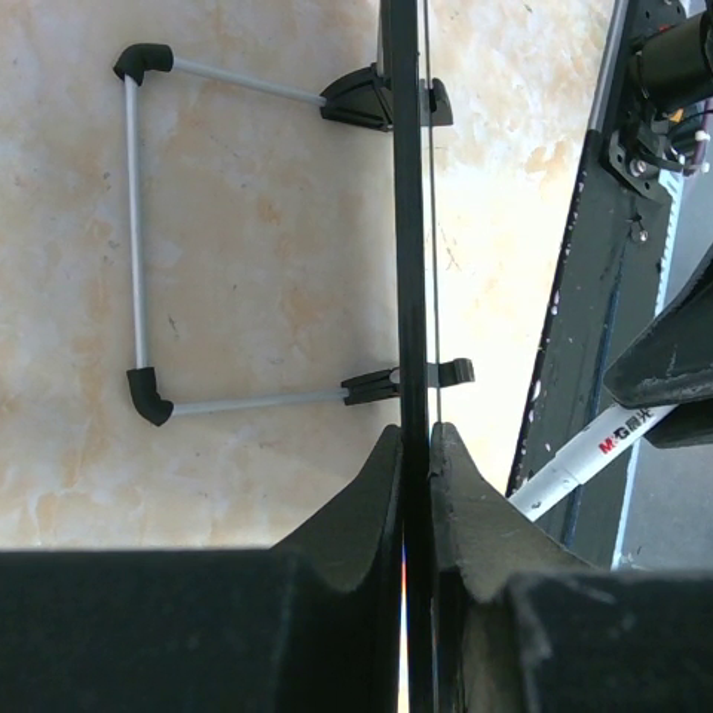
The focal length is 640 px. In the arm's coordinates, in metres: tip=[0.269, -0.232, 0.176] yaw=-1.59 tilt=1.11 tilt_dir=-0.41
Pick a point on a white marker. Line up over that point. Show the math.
White marker: at (617, 430)
Going straight down, the gripper lands at: (189, 432)
Error right in the picture ≈ 0.039 m
Error up in the picture ≈ 0.003 m
Picture right, in the arm's axes = (cos(yaw), sin(yaw)) = (cos(-1.59), sin(-1.59)) = (-0.019, -1.000)
Picture up, in the arm's axes = (-sin(yaw), cos(yaw)) = (1.000, -0.019)
Move = error right × picture right + error up × picture up = 0.039 × (-0.019, -1.000) + 0.003 × (1.000, -0.019) = (0.002, -0.039) m
New position = tip + move = (0.269, -0.232) + (0.002, -0.039) = (0.271, -0.271) m
Length of the move = √(0.002² + (-0.039)²) = 0.039 m
Lined up already (within 0.02 m)? 0.039 ≥ 0.02, so no
